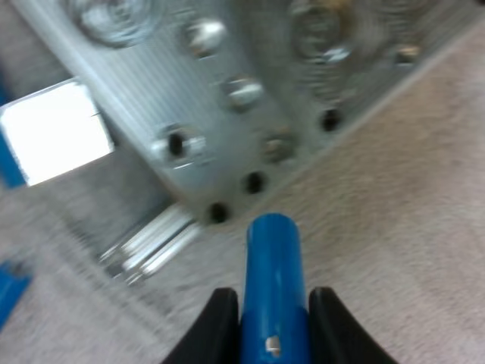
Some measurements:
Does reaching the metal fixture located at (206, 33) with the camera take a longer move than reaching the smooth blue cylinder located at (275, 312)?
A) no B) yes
B
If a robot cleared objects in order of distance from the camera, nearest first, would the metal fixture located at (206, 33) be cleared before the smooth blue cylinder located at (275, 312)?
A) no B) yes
A
